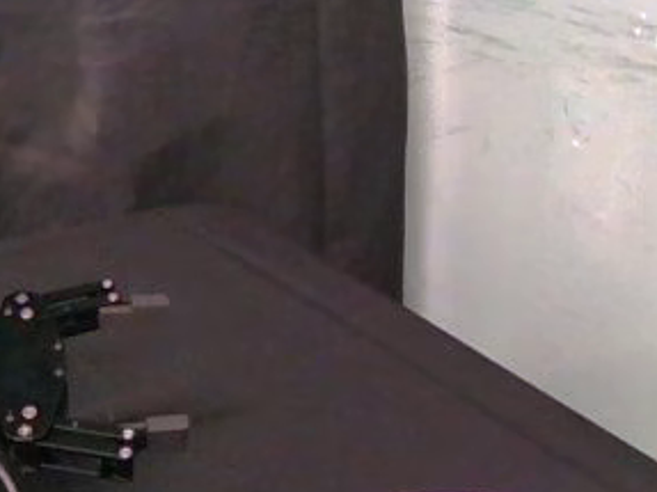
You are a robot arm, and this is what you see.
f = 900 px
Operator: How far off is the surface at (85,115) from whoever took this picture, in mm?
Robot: About 853 mm from the camera.
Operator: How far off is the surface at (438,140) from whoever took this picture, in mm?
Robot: About 1086 mm from the camera.
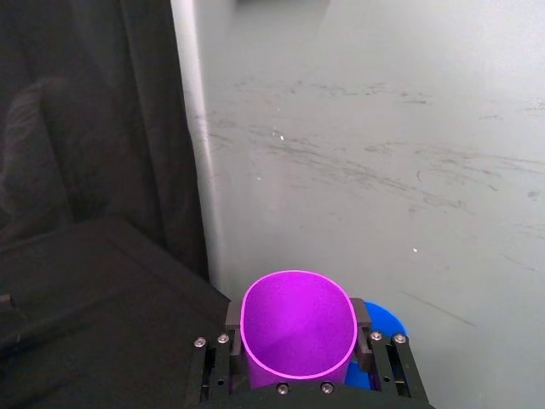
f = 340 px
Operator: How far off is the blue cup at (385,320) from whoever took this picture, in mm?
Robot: About 230 mm from the camera.
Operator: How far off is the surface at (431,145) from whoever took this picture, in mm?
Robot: About 481 mm from the camera.
